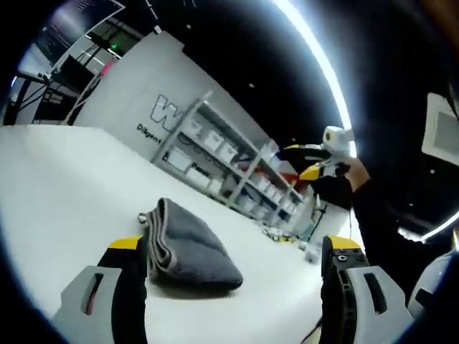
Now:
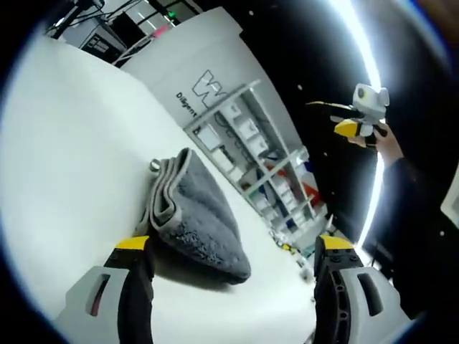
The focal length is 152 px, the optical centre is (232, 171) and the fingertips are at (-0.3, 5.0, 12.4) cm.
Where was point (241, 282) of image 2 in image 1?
[236, 286]
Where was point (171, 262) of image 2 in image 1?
[172, 285]
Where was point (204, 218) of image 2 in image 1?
[193, 250]
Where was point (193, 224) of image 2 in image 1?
[186, 258]
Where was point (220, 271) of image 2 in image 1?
[216, 283]
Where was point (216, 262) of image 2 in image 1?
[211, 278]
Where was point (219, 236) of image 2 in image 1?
[209, 259]
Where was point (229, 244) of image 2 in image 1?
[218, 262]
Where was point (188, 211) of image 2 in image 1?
[179, 249]
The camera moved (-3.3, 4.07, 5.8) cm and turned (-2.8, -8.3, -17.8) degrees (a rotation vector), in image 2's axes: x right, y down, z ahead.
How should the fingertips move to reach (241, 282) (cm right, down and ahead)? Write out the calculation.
Same point in image 1: (236, 286)
Lens distortion: too large to triangulate
Depth ≈ 17.4 cm
Right of the camera ≈ 1.3 cm
Down from the camera ≈ 15.6 cm
From the fingertips = (right, down, depth) - fingertips = (1.3, 15.6, 17.4) - (-0.3, 5.0, 12.4) = (1.6, 10.6, 5.0) cm
If I closed now, would that point be between the fingertips? no
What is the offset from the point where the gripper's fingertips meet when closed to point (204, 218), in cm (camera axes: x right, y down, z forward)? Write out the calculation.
Same point in image 1: (193, 250)
Lens distortion: too large to triangulate
Depth ≈ 17.7 cm
Right of the camera ≈ -3.3 cm
Down from the camera ≈ 5.7 cm
From the fingertips = (right, down, depth) - fingertips = (-3.3, 5.7, 17.7) - (-0.3, 5.0, 12.4) = (-3.0, 0.7, 5.3) cm
If I closed now, would that point be between the fingertips? no
